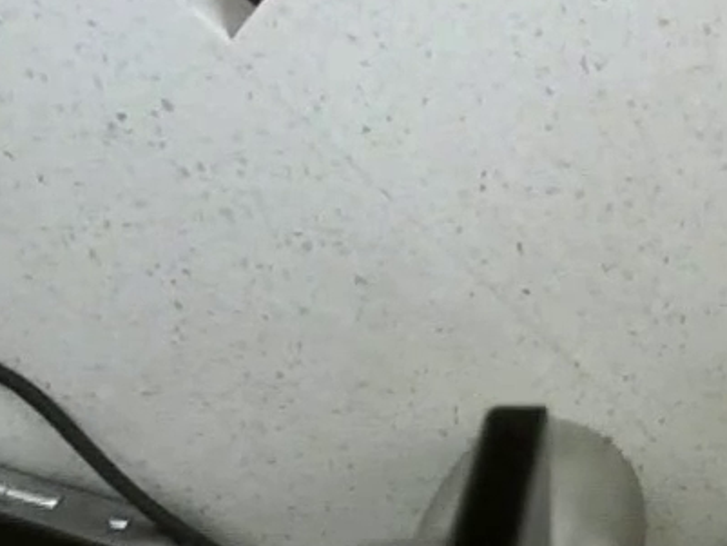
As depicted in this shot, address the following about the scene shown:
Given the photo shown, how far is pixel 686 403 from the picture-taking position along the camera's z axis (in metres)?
0.496

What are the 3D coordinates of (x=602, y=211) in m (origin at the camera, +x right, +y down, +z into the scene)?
(0.086, -0.023, 0.476)

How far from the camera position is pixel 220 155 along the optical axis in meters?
0.512

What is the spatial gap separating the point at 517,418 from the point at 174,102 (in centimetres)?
37.5

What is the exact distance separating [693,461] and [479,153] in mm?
147

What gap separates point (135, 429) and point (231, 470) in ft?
0.137

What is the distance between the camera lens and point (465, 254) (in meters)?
0.498

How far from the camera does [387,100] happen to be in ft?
1.589

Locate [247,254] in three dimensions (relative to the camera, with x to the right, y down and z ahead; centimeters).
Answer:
(-4.2, -0.7, 52.6)

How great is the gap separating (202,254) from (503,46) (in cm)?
14.6

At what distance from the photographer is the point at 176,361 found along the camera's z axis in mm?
555

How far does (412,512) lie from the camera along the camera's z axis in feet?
1.816

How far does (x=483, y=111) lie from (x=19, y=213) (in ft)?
0.614

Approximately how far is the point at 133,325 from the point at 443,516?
0.143m

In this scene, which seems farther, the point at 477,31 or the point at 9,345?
the point at 9,345

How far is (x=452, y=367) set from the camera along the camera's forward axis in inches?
20.45

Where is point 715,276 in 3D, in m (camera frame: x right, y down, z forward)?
(0.127, 0.001, 0.471)

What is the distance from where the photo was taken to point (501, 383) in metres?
0.516

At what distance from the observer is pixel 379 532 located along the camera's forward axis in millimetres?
562
